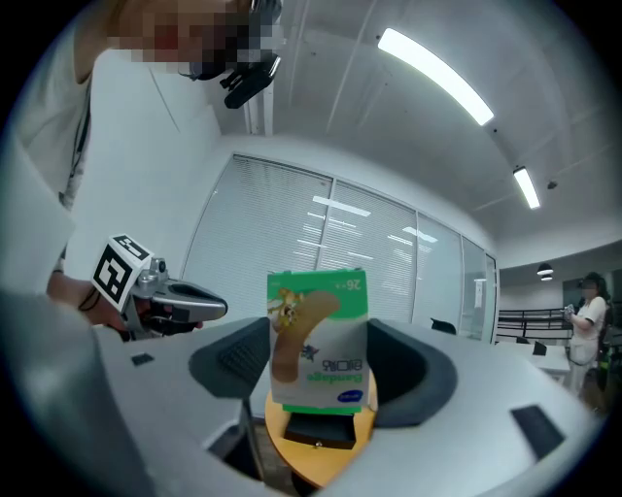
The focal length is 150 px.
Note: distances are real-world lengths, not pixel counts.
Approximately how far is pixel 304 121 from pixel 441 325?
9.078 feet

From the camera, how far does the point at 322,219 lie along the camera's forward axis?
1327 mm

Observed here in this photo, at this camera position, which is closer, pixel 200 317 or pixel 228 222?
pixel 200 317

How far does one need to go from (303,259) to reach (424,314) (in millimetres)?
1492

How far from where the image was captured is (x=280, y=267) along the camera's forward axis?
3.832ft

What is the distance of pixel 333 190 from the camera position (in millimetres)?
1418

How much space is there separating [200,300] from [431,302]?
205.9 cm

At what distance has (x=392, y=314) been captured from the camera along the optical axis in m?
1.28

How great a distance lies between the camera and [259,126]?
1366 mm

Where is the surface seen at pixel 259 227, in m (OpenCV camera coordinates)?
(-0.455, -0.175, 1.204)

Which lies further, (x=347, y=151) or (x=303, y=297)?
(x=347, y=151)

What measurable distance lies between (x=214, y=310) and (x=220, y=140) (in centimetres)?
199.6

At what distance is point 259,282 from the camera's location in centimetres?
111.1

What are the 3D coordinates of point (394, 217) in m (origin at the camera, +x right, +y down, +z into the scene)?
(0.907, -0.340, 1.513)

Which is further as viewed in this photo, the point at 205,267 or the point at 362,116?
the point at 362,116

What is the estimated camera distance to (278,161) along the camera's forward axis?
53.21 inches

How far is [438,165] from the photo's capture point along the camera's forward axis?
6.206 feet
